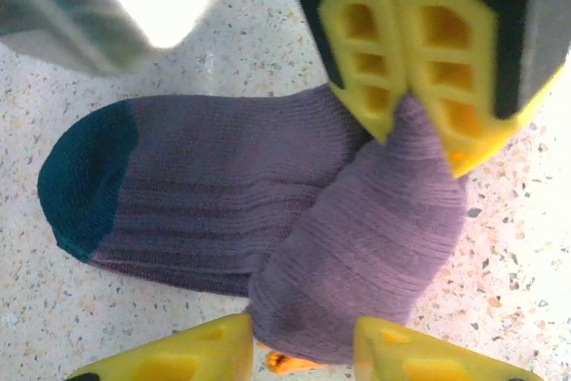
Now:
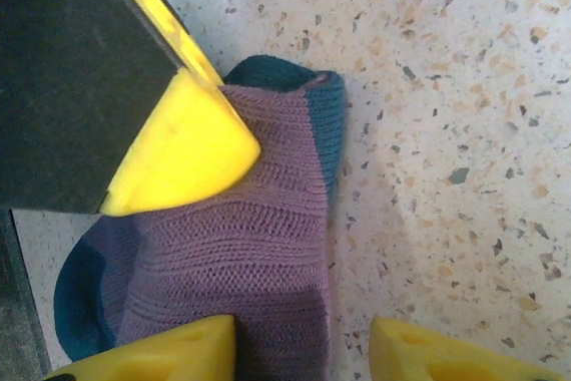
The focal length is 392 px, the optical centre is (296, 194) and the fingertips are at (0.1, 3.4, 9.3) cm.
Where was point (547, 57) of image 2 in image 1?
[544, 162]
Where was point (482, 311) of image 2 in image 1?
[463, 303]
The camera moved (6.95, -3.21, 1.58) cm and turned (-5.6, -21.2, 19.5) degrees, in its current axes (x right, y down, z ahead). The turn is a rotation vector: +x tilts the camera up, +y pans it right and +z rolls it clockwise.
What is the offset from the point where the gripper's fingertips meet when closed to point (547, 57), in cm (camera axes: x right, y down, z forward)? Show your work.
Same point in image 1: (544, 162)
Lens distortion: small
Corrected for the turn = (544, 162) rotated by (5.6, 21.2, -19.5) degrees = (786, -48)
Parallax in x = 786 - 547 = 239 px
Pixels from centre = 786 - 296 = 490 px
Depth = (focal length * move right - pixels from centre * move ahead) / parallax = (392 * 6.95 - 490 * 1.58) / 239 = (2724.4 - 774.2) / 239 = 1950.2 / 239 = 8.2 cm
Right of the camera = (x - centre x) * depth / focal length = (547 - 296) * 8.2 / 392 = 5.3 cm
Down from the camera = (y - centre y) * depth / focal length = (57 - 194) * 8.2 / 392 = -2.9 cm
From the fingertips = (right, down, depth) - fingertips = (5.3, -2.9, 8.2) - (0.1, 3.4, 9.3) = (5.2, -6.3, -1.1) cm
Would the fingertips close on that exact spot? no
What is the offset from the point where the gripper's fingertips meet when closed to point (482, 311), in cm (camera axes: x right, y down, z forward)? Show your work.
Same point in image 1: (463, 303)
Lens distortion: small
Corrected for the turn = (463, 303) rotated by (5.6, 21.2, -19.5) degrees = (702, 181)
Parallax in x = 702 - 482 = 220 px
Pixels from centre = 702 - 296 = 406 px
Depth = (focal length * move right - pixels from centre * move ahead) / parallax = (392 * 6.95 - 406 * 1.58) / 220 = (2724.4 - 641.48) / 220 = 2082.92 / 220 = 9.5 cm
Right of the camera = (x - centre x) * depth / focal length = (482 - 296) * 9.5 / 392 = 4.5 cm
Down from the camera = (y - centre y) * depth / focal length = (311 - 194) * 9.5 / 392 = 2.8 cm
From the fingertips = (right, down, depth) - fingertips = (4.5, 2.8, 9.5) - (0.1, 3.4, 9.3) = (4.4, -0.6, 0.2) cm
Would the fingertips close on that exact spot? maybe
